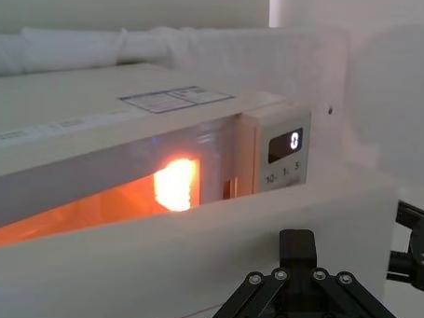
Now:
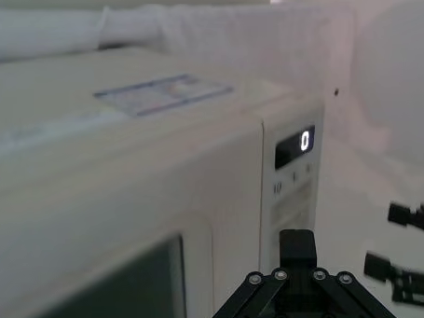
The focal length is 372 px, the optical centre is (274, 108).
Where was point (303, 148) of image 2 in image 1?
[292, 147]
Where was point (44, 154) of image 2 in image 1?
[88, 137]
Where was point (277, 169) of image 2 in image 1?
[270, 162]
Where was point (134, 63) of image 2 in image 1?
[149, 76]
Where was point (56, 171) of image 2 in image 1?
[100, 147]
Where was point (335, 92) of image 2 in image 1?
[330, 111]
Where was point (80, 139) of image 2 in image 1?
[114, 128]
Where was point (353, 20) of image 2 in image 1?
[346, 44]
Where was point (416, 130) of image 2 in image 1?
[405, 147]
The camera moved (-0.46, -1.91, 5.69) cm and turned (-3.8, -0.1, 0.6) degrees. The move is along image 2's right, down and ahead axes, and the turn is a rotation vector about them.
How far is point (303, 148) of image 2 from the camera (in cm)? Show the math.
In image 1: (292, 147)
Lens distortion: small
Without the rotation = (292, 147) rotated by (3.8, 0.1, -0.6) degrees = (293, 122)
Shift in y = 122 − 148 = -26 px
Pixels from centre = 122 − 108 = 14 px
Depth = (focal length × move down − pixels from centre × move ahead) / shift = (372 × (-1.91) − 14 × 5.69) / (-26) = (-710.52 − 79.66) / (-26) = -790.18 / (-26) = 30.4 cm
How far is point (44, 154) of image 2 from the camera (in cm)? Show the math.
In image 1: (88, 137)
Lens distortion: small
Without the rotation = (88, 137) rotated by (3.8, 0.1, -0.6) degrees = (90, 114)
Shift in x = 90 − 44 = 46 px
Pixels from centre = 90 − 274 = -184 px
Depth = (focal length × move right − pixels from centre × move ahead) / shift = (372 × (-0.46) − (-184) × 5.69) / 46 = (-171.12 − (-1046.96)) / 46 = 875.84 / 46 = 19.0 cm
